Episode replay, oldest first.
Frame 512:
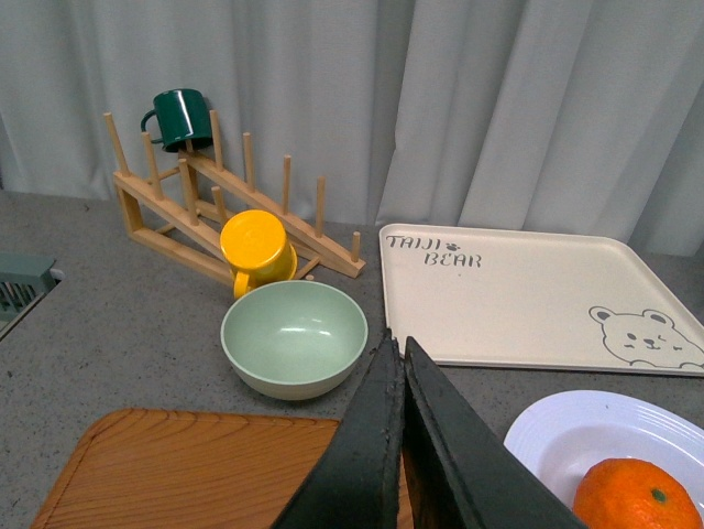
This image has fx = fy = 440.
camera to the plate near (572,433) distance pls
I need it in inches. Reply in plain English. 15.2 inches, roughly.
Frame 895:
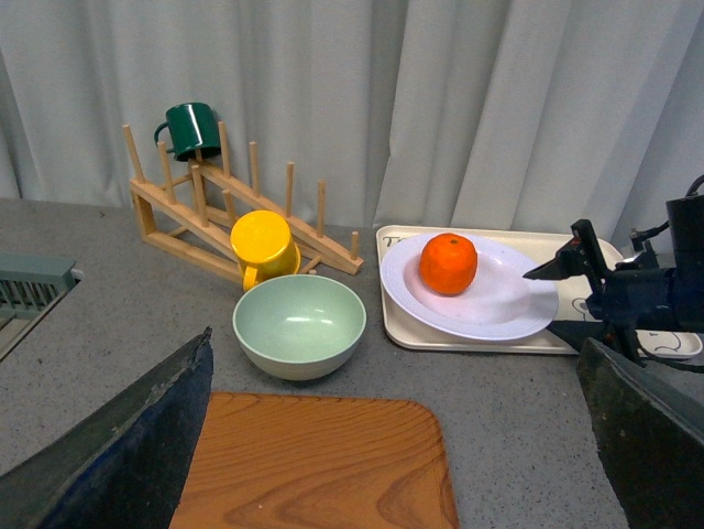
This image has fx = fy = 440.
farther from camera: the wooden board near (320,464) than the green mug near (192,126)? no
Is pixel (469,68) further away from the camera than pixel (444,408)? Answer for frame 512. yes
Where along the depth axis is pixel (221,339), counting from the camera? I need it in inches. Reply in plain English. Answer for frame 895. Roughly 20.1 inches.
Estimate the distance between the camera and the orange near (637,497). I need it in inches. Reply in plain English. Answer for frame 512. It's 11.5 inches away.
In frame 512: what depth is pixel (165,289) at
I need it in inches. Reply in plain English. 21.4 inches.
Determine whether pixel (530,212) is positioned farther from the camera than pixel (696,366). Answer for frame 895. yes
